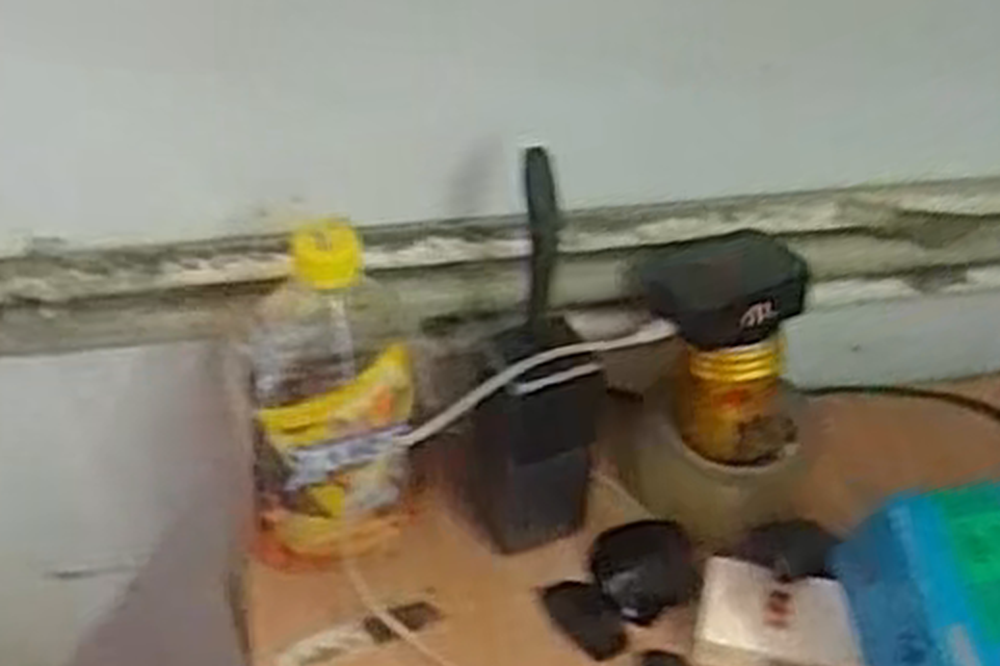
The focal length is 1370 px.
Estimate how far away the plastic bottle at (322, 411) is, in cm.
68.0
